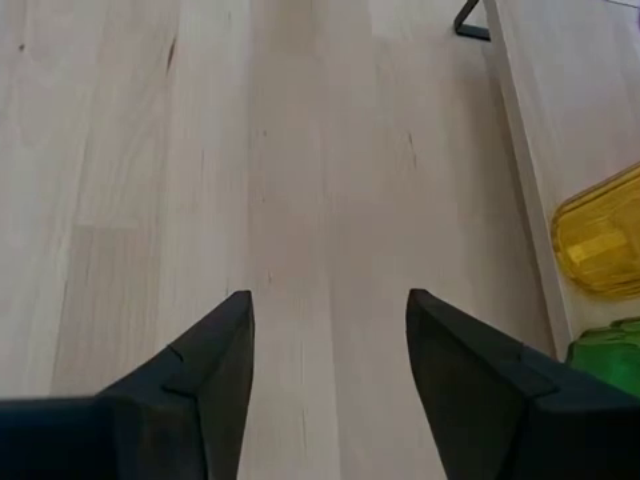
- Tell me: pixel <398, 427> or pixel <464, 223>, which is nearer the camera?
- pixel <398, 427>
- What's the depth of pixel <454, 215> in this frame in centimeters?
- 29.3 cm
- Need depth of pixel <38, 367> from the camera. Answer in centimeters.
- 19.5 cm
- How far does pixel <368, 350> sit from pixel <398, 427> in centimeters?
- 4.3 cm
